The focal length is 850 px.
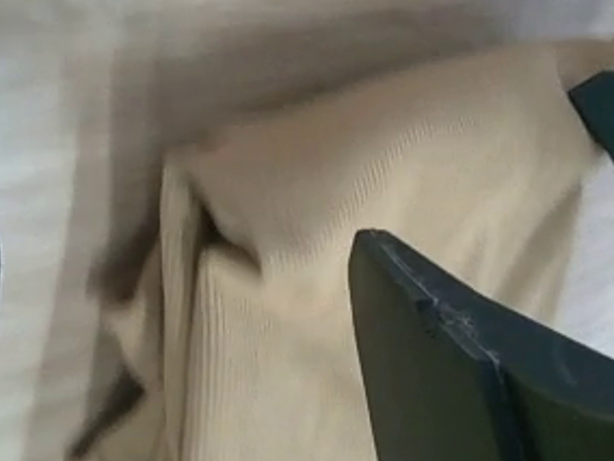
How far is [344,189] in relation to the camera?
0.596ft

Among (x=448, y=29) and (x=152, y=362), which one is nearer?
(x=152, y=362)

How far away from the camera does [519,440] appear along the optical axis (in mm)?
80

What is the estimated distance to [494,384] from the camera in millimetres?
86

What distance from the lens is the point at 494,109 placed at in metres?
0.219

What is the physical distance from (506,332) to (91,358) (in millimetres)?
140

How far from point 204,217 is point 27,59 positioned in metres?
0.047

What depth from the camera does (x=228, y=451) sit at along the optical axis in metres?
0.197

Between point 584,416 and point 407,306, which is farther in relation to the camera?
point 407,306

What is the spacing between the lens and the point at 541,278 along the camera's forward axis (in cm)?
27.9

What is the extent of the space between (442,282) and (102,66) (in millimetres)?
88

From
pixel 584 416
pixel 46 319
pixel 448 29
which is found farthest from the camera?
pixel 448 29

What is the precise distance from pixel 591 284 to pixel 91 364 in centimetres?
34.4

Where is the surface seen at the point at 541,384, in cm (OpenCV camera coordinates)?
(2.1, 1.4, 8.2)

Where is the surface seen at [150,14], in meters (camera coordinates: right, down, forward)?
(-0.032, -0.045, 0.170)

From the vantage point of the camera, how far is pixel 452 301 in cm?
10.8

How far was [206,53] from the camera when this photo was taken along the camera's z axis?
0.188 meters

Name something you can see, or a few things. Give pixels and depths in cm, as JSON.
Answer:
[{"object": "cloth", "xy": [329, 343], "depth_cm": 21.1}]
